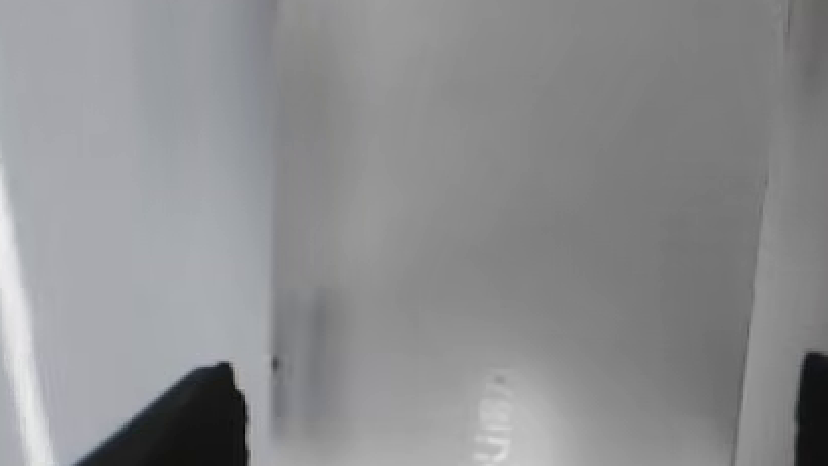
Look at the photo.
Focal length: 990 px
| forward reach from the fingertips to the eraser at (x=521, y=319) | 1.8 cm |
